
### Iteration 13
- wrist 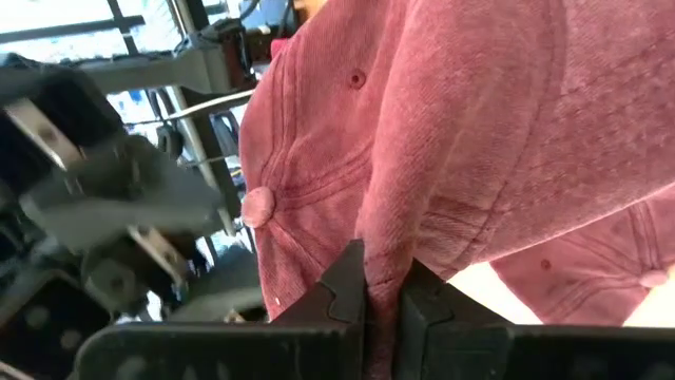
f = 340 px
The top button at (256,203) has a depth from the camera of 143 millimeters.
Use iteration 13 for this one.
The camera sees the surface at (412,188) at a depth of 89 millimeters.

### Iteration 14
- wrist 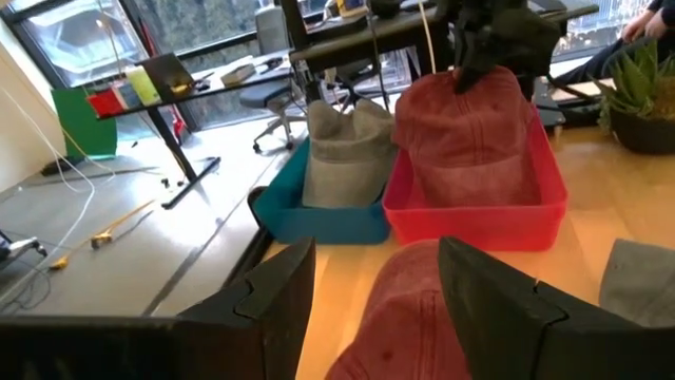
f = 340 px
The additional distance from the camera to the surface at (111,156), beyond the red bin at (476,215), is 3750 millimeters.

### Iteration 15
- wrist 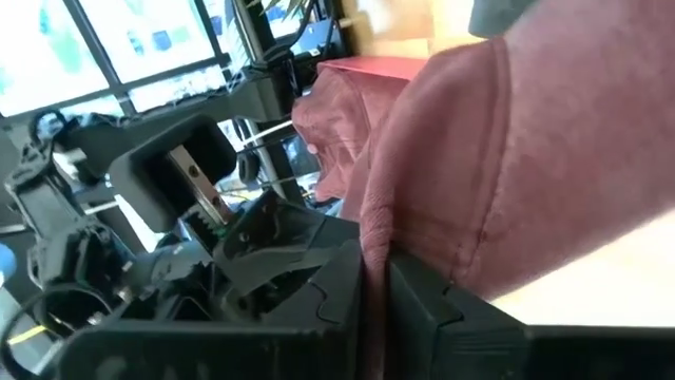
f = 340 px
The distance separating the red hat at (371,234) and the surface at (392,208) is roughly 12 millimeters.
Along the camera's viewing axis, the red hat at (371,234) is 94 millimeters out.

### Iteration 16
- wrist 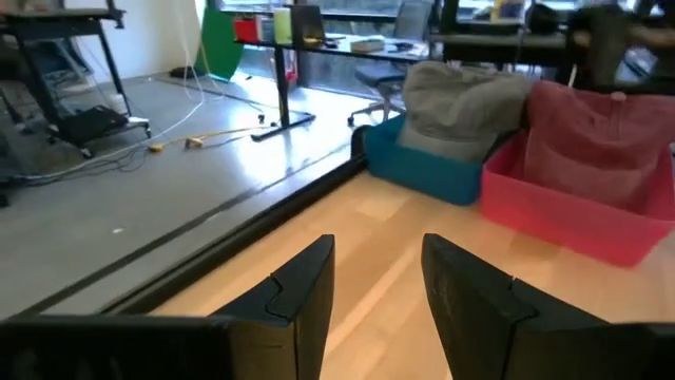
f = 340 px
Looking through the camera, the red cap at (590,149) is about 416 millimeters away.

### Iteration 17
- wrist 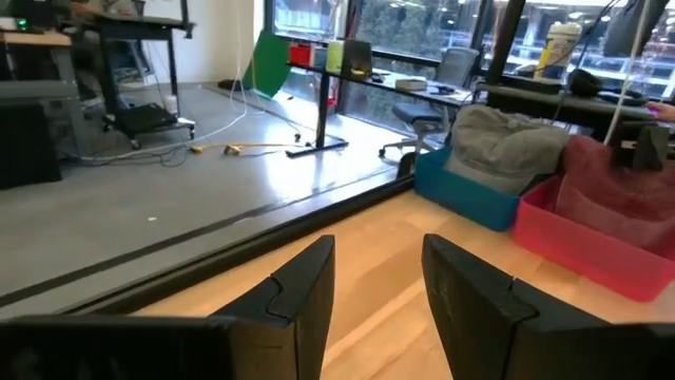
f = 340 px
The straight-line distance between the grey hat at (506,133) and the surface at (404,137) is 3158 millimeters.
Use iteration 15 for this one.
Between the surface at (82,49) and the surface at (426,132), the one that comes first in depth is the surface at (426,132).
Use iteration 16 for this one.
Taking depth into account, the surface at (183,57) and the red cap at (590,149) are 4972 millimeters apart.
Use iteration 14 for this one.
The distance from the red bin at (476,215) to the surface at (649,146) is 267 millimeters.
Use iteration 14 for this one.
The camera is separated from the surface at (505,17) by 340 millimeters.
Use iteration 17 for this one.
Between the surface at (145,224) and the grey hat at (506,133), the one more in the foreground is the grey hat at (506,133).
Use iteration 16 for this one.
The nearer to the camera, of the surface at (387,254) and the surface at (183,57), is the surface at (387,254).
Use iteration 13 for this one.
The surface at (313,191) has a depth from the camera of 144 millimeters.
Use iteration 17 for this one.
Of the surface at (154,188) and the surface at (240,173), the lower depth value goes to the surface at (154,188).
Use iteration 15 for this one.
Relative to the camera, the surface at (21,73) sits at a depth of 1984 millimeters.
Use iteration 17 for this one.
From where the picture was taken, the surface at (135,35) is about 2635 millimeters away.
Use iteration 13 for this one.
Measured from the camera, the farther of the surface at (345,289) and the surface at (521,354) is the surface at (345,289).
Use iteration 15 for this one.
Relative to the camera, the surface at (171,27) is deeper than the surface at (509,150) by 2052 millimeters.
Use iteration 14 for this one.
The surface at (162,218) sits 2520 millimeters from the camera.
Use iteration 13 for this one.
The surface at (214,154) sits 878 millimeters from the camera.
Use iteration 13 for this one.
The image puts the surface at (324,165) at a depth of 145 millimeters.
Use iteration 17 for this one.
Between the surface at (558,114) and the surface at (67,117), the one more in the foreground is the surface at (558,114).
